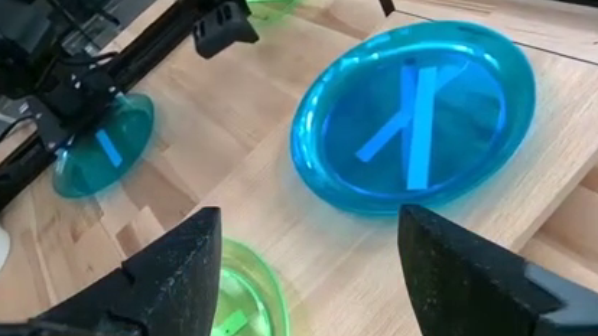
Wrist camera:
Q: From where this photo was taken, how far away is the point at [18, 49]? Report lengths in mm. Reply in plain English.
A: It's about 510mm away.
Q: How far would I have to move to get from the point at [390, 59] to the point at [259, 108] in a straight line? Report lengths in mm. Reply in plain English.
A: 168mm or so.
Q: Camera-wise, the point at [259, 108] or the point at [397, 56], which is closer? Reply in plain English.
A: The nearer one is the point at [397, 56].
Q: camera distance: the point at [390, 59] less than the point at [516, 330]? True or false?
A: false
